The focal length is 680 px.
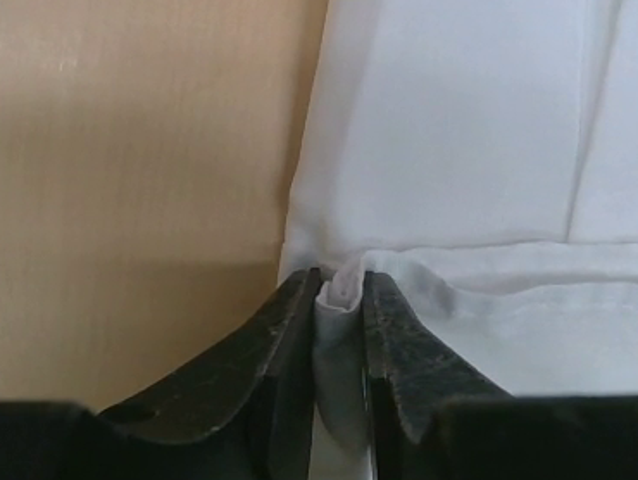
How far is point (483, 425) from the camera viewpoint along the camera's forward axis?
33 mm

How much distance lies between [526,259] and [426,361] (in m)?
0.079

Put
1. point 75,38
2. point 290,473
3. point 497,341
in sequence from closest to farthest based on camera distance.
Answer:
1. point 290,473
2. point 75,38
3. point 497,341

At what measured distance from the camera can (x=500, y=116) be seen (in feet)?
0.514

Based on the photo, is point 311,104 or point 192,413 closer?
point 192,413

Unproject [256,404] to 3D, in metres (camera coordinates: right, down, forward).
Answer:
(-0.007, 0.019, 0.080)

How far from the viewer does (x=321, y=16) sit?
0.463ft

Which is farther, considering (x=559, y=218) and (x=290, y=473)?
(x=559, y=218)

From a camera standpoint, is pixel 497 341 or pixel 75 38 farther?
pixel 497 341

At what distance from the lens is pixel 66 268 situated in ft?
0.448

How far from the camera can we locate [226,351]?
99mm

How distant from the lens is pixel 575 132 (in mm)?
162

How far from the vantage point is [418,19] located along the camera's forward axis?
148 millimetres

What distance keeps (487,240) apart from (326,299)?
0.046m

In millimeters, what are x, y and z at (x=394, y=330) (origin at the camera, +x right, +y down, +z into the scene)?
(12, 14, 105)

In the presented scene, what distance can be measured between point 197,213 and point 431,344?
6.2 cm

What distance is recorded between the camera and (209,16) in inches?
5.33

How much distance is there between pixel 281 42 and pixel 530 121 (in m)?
0.063

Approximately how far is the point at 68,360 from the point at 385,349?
0.074m

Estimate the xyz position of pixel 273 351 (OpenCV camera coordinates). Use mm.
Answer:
(-6, 16, 98)

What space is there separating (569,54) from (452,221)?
1.97 inches

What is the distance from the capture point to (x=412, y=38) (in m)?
0.149

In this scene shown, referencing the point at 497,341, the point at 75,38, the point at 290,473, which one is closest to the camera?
the point at 290,473
